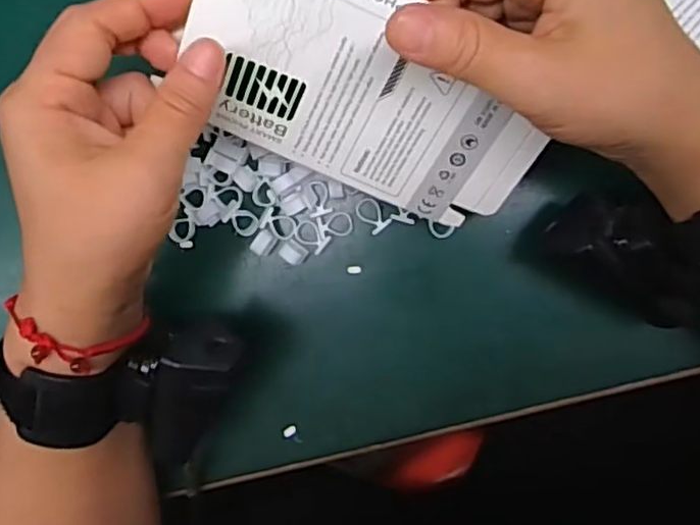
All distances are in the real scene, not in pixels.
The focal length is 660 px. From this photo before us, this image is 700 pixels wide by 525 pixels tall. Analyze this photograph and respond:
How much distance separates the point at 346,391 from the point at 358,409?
0.011 meters

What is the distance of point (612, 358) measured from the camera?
13.19 inches

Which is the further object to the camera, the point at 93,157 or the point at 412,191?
the point at 412,191

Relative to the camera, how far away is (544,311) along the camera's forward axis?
337mm

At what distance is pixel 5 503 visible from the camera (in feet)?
0.943

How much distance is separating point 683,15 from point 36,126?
0.934 ft

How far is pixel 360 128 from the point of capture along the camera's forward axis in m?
0.277

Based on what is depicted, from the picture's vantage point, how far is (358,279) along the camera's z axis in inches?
13.25

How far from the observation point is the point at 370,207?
33.3 centimetres

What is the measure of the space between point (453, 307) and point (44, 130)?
20.8cm

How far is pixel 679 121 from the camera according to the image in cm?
22.1

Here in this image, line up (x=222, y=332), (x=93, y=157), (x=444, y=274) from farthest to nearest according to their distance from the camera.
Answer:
(x=444, y=274) → (x=222, y=332) → (x=93, y=157)

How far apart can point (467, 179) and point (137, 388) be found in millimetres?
169

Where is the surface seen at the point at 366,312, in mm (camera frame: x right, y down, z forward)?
(8, 25, 338)

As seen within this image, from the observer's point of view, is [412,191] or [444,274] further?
[444,274]

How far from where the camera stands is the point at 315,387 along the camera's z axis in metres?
0.344

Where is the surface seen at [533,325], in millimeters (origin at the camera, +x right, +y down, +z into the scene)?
(92, 32, 338)

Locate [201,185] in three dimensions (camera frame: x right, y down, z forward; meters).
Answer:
(-0.076, -0.040, 0.329)

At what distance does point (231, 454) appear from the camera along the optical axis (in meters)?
0.346

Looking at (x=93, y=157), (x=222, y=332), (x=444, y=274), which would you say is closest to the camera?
(x=93, y=157)

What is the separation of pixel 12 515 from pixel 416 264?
0.219 m

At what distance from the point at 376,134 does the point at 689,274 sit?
140mm

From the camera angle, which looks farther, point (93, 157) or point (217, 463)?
point (217, 463)
